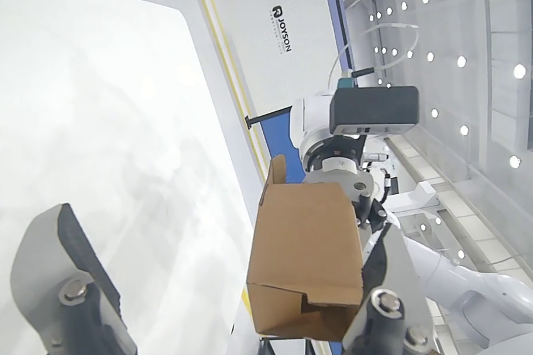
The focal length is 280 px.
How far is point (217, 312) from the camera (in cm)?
52.6
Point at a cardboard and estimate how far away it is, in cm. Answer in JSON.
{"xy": [306, 253], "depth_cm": 19.4}
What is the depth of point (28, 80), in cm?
24.1
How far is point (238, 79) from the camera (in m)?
2.96
